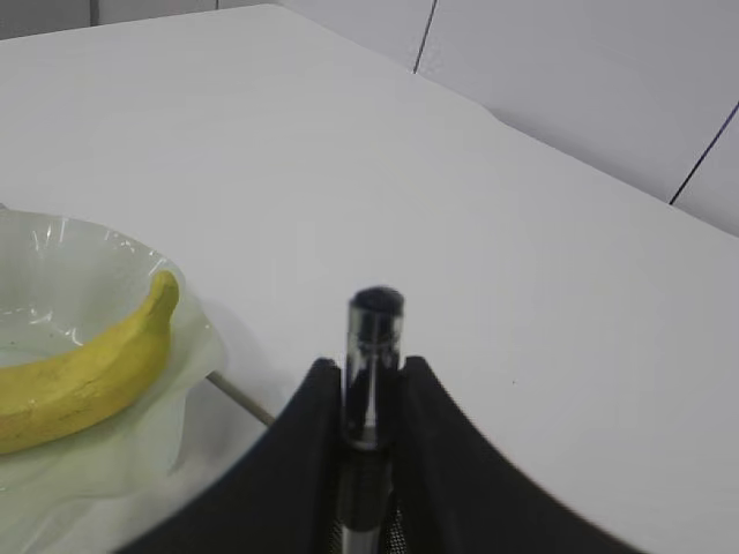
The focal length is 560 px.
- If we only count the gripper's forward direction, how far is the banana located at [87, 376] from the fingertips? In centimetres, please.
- 14.0 centimetres
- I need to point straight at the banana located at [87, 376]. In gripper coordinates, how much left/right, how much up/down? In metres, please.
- Left: 0.138 metres / down: 0.101 metres
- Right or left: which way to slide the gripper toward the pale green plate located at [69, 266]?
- Left
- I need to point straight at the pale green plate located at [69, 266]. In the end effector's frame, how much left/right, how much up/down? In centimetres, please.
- Left: 17.7 centimetres / down: 7.8 centimetres
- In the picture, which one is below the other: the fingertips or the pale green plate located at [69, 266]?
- The fingertips
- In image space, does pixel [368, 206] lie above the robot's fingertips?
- Yes
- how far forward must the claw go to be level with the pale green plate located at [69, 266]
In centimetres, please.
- 22.0 centimetres
